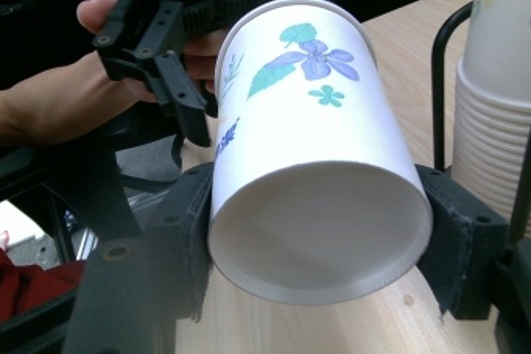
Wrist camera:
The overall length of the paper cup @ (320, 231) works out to 0.085 m.
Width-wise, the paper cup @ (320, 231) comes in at 0.041 m.
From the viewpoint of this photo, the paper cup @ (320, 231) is 0.070 m away.
